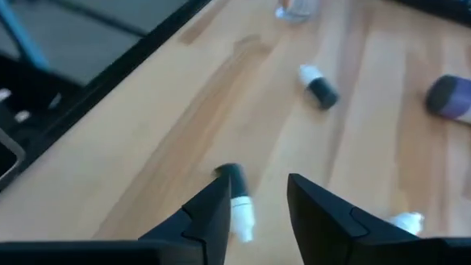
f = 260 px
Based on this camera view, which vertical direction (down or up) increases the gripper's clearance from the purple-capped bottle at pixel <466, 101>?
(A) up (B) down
(B) down
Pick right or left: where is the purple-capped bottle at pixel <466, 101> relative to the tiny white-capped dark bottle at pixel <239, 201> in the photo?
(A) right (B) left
(A) right
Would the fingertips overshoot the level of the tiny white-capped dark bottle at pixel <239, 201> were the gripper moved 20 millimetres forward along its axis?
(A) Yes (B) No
(B) No
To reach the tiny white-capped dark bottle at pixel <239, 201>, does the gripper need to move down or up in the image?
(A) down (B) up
(A) down
